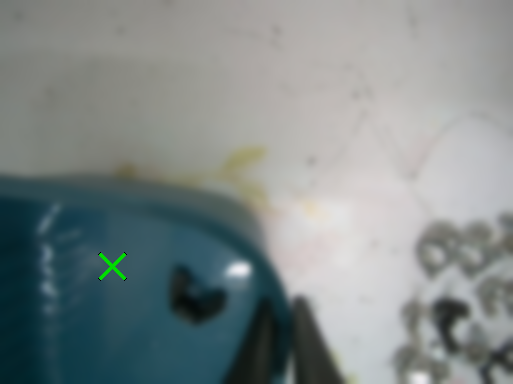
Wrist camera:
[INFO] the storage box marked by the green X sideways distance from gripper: left 11.1 cm
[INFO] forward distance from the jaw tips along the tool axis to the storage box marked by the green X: 4.1 cm
